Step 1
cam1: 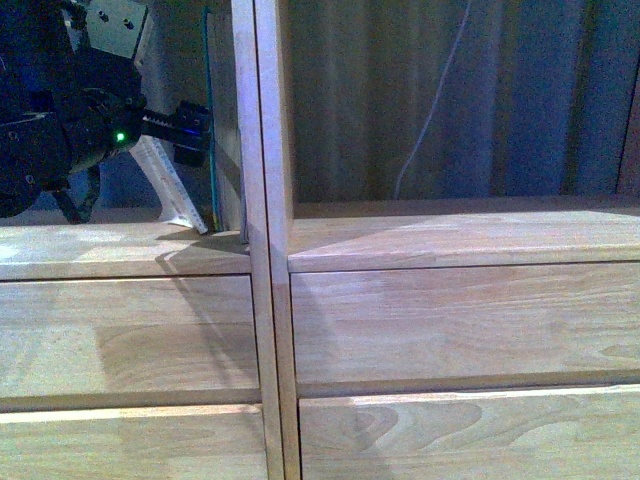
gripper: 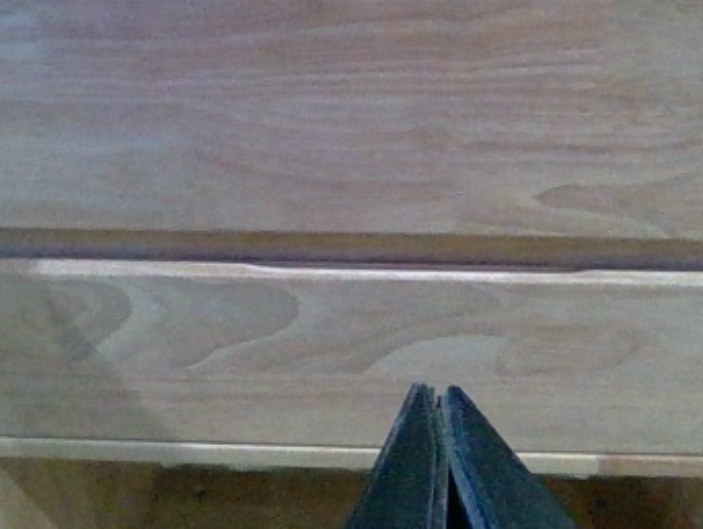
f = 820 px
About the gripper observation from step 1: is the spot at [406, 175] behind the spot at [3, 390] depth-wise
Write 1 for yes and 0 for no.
0
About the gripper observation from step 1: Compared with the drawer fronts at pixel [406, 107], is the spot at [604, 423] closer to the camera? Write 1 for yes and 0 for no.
0
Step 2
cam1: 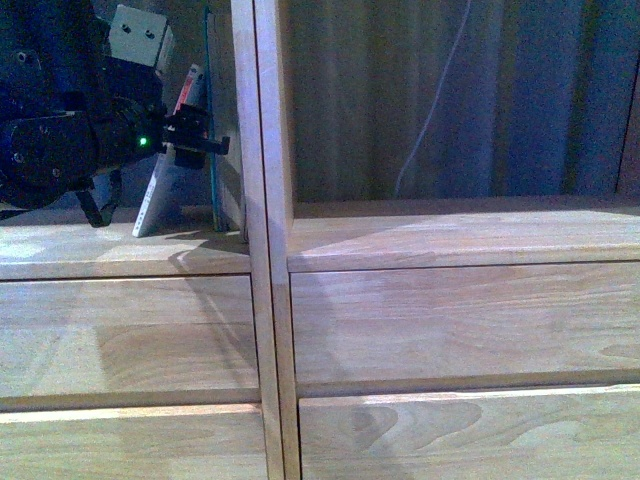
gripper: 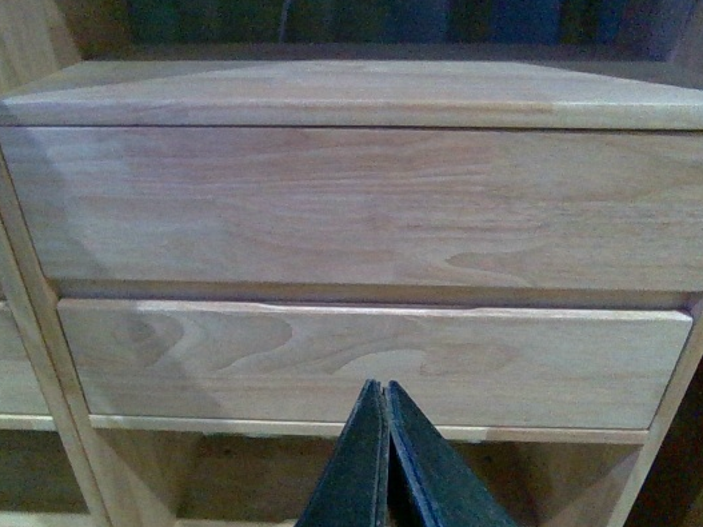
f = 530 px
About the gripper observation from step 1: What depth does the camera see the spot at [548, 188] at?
The spot at [548, 188] sits about 423 mm away.
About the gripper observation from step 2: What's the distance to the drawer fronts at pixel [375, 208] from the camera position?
412 mm or so.
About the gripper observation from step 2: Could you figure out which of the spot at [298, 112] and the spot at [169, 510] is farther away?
I'd go with the spot at [169, 510].
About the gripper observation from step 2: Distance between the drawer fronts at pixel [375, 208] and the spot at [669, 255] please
Approximately 238 mm.
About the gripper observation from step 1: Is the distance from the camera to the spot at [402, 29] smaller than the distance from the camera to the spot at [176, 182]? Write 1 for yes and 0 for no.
1
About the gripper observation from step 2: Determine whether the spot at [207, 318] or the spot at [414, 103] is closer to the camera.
It's the spot at [414, 103].
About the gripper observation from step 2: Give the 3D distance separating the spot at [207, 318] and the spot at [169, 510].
It's about 536 mm.
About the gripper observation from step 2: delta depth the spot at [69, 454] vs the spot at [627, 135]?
I'd say 199 mm.
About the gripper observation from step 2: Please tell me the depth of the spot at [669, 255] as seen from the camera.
Close to 429 mm.
